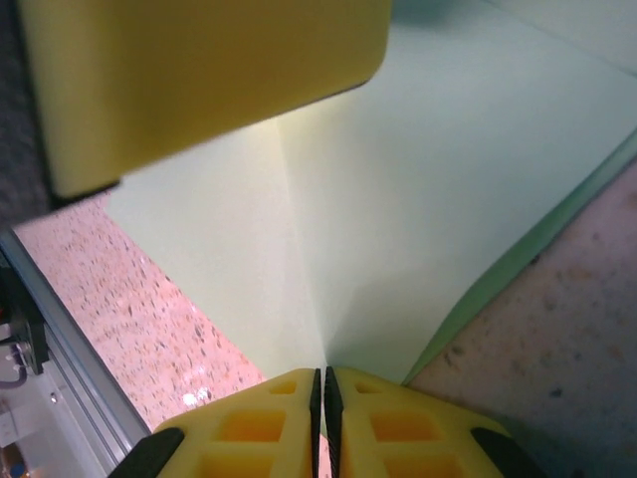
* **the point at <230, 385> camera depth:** 129 mm
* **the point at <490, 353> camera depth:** 66 mm
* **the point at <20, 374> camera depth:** 398 mm
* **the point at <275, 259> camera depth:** 99 mm
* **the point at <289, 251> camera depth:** 95 mm
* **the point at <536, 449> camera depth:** 64 mm
